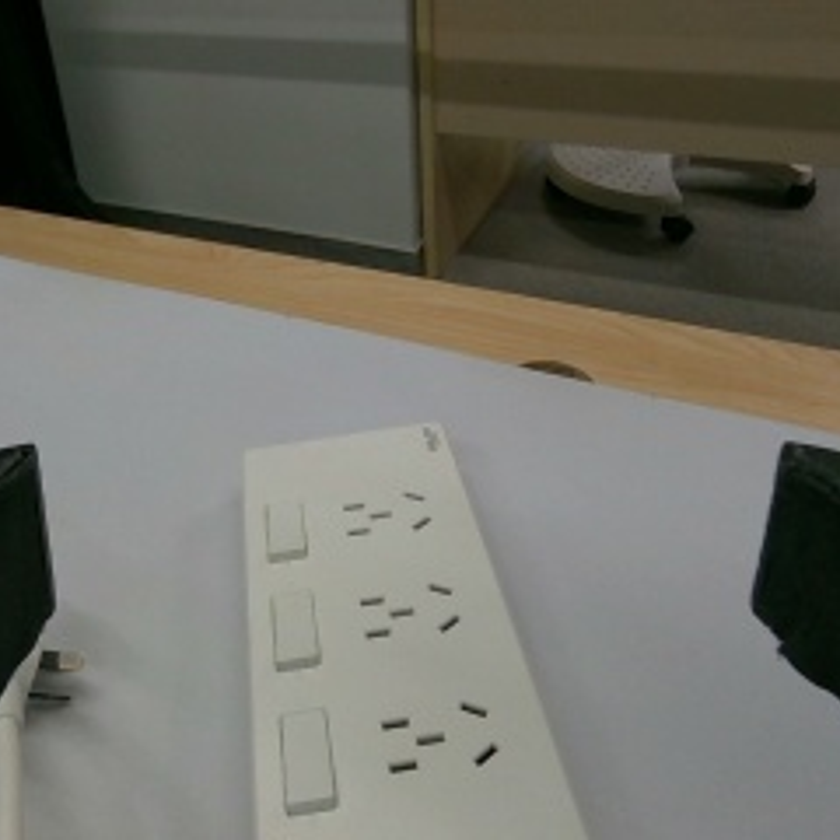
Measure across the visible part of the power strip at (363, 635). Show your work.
Real span ≈ 8.4 cm
Endpoints: (248, 639), (511, 631)
Span in the image = √((511 − 248)² + (639 − 631)²) = 263 px
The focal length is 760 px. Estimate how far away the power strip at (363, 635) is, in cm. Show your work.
Distance = focal length × real span ÷ span in the image = 760 × 8.4 ÷ 263 = 24.3 cm
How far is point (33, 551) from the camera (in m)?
0.087
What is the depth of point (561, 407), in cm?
35.5
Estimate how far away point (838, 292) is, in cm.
143.8
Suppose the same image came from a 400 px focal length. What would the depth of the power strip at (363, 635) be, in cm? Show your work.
Distance = focal length × real span ÷ span in the image = 400 × 8.4 ÷ 263 = 12.8 cm
